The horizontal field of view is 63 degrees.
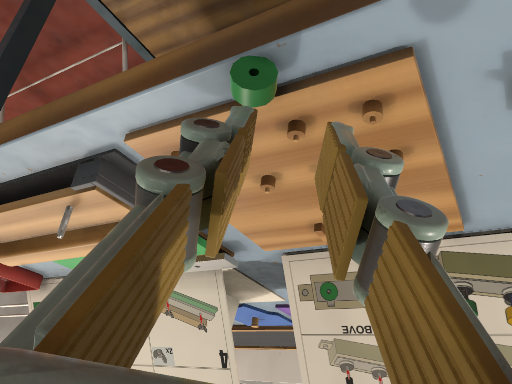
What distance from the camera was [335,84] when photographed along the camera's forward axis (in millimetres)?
243

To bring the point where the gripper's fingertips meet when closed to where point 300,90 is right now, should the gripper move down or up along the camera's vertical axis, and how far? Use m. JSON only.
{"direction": "up", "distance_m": 0.045}

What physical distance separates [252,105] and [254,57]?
2.8cm

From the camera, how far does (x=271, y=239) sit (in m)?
0.454

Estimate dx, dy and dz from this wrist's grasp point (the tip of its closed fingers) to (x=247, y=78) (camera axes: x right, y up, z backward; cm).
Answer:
(-1.9, 4.8, -3.3)

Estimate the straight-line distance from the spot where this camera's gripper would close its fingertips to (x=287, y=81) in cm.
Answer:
7.7

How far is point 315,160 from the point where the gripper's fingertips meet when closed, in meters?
0.118

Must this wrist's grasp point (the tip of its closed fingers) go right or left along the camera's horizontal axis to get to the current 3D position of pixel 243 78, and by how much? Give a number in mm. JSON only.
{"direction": "left", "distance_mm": 21}

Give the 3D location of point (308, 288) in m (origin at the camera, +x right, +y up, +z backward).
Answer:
(0.061, -0.112, -0.488)

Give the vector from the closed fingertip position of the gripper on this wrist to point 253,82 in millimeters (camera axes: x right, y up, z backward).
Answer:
(-16, 45, -32)

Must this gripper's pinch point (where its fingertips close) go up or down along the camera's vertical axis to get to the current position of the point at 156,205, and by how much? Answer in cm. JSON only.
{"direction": "down", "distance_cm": 1.9}

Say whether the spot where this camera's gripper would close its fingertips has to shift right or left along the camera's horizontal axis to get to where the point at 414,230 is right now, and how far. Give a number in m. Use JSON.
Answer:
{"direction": "right", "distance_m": 0.030}

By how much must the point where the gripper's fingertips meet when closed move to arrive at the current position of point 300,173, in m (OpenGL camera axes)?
(0.021, -0.001, -0.132)

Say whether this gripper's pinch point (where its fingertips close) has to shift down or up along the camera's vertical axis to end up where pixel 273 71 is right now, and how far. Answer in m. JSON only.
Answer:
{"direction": "up", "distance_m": 0.052}

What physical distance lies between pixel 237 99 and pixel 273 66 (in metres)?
0.027

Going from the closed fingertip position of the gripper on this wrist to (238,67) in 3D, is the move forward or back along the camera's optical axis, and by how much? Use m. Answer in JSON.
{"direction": "forward", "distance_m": 0.037}

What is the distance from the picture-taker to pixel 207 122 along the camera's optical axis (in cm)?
17.4

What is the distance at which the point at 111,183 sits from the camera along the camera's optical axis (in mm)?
350

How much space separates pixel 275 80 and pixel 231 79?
2.4 cm

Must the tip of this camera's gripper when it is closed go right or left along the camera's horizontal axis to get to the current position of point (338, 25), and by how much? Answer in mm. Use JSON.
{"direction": "right", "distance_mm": 28}
